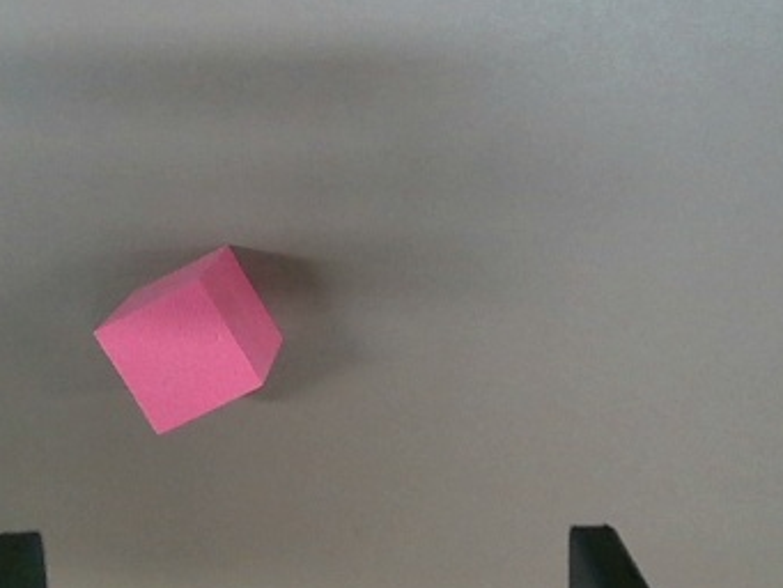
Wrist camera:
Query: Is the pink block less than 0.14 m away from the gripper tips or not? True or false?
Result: false
